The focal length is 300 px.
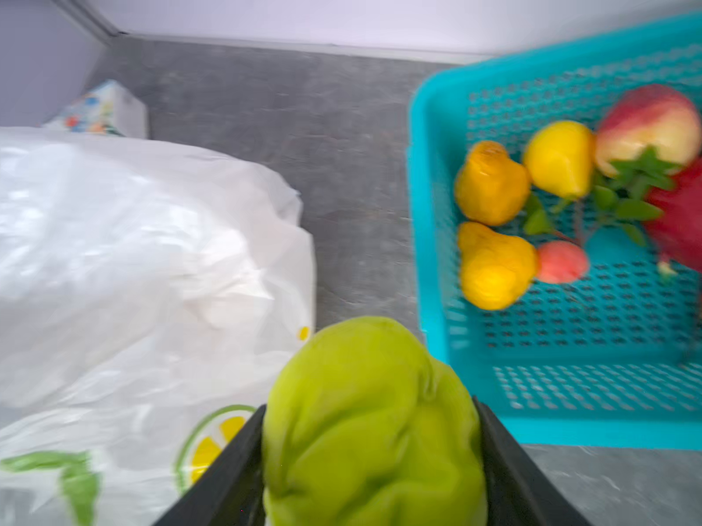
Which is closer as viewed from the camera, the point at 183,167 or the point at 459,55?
the point at 183,167

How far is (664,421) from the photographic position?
15.5cm

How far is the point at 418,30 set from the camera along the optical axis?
14.70 inches

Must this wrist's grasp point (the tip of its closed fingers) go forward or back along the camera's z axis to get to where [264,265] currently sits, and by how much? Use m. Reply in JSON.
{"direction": "forward", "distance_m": 0.118}

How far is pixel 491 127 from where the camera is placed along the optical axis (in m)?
0.27

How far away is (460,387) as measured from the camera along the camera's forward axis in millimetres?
81

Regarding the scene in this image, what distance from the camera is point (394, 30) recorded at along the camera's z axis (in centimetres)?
38.4

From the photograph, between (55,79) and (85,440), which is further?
(55,79)

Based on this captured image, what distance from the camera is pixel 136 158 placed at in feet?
0.61

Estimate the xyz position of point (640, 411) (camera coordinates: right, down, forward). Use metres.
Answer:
(0.173, 0.083, 0.167)

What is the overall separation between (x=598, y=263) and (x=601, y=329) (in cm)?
5.7

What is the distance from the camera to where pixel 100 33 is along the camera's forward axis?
24.14 inches

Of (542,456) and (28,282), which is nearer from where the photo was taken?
(28,282)

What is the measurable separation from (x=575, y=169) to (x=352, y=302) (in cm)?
24.3

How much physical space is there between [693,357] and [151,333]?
0.40 m

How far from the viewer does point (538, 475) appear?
64mm

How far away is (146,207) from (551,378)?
12.09 inches

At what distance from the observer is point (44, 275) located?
0.568 feet

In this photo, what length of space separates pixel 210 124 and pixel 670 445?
0.58 meters

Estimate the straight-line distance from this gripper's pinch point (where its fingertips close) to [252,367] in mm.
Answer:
138

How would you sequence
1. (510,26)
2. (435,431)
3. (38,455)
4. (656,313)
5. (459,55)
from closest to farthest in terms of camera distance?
1. (435,431)
2. (38,455)
3. (656,313)
4. (510,26)
5. (459,55)

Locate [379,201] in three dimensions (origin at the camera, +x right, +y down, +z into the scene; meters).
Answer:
(0.036, -0.070, 0.353)

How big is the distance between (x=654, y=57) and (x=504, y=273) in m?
0.19

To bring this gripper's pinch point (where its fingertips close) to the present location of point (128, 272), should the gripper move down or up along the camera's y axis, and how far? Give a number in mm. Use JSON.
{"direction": "up", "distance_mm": 42}

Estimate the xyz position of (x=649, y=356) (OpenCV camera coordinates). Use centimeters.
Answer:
(25.3, 7.4, 23.5)

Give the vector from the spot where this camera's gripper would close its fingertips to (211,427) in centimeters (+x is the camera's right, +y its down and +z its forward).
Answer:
(-9.2, 4.9, 9.9)

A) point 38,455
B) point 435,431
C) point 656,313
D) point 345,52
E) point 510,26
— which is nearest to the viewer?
point 435,431
